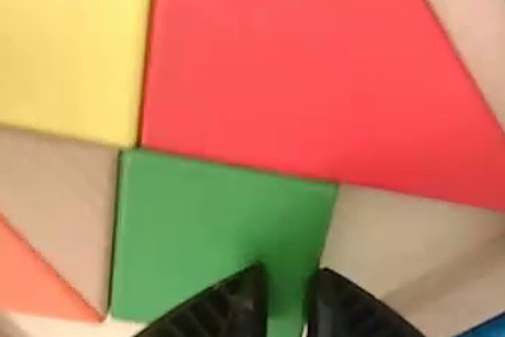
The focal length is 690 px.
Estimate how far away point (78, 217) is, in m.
0.12
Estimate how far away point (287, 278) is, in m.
0.12
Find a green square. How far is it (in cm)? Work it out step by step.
Pixel: (219, 231)
Edges: (114, 232), (314, 268)
Apparent size = sqrt((314 - 114)^2 + (268 - 232)^2) = 203 px
Real size: about 3.5 cm
Depth = focal length * real size / apparent size = 690 * 3.5 / 203 = 11.9 cm
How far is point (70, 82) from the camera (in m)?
0.10
